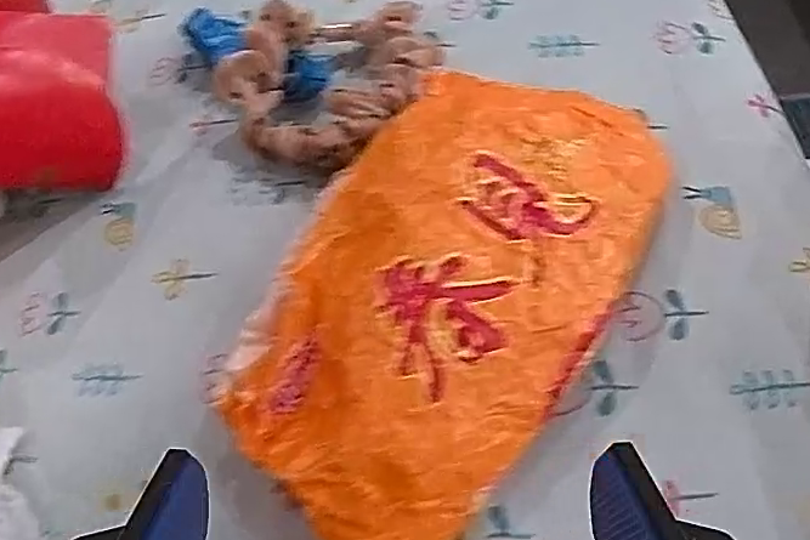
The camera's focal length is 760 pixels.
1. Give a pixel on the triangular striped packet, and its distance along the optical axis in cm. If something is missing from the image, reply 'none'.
none
